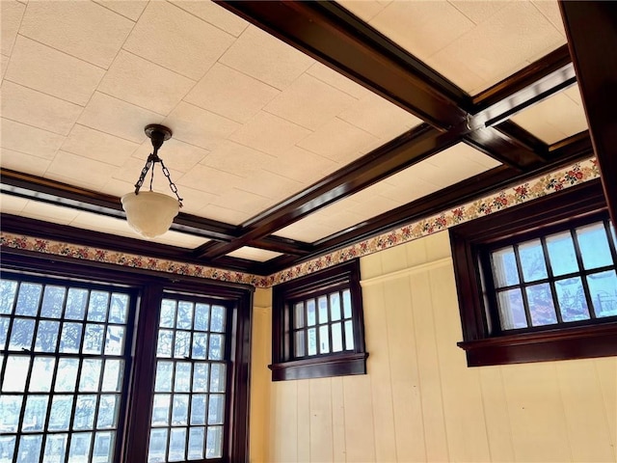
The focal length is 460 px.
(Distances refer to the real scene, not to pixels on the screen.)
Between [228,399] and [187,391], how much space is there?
43cm

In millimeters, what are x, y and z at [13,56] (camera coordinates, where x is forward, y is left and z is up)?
(1896, 1229, 728)

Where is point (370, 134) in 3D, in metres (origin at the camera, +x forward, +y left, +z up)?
(2.52, -0.34, 0.54)

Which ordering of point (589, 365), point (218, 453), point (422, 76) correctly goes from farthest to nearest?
point (218, 453), point (589, 365), point (422, 76)

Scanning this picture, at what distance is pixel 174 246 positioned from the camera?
430 cm

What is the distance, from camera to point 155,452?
393 centimetres

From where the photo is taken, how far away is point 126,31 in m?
1.78

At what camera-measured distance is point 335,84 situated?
2.11 m

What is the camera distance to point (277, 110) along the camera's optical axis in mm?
2293

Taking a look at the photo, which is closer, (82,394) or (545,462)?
(545,462)

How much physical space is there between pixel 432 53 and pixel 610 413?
6.60ft

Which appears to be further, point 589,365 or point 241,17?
point 589,365

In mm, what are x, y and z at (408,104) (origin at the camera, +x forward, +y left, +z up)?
(2100, -460, 584)

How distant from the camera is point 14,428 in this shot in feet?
11.2

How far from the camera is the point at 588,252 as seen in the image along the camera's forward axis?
8.64ft

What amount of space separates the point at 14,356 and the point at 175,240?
152 cm

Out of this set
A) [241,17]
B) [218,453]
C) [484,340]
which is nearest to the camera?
[241,17]

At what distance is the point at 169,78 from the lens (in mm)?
2049

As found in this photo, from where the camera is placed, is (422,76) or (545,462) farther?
(545,462)

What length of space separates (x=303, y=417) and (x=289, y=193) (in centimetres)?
212

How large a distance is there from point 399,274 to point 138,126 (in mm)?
2167

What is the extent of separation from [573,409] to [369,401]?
149cm

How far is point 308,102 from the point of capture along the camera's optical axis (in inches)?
88.0
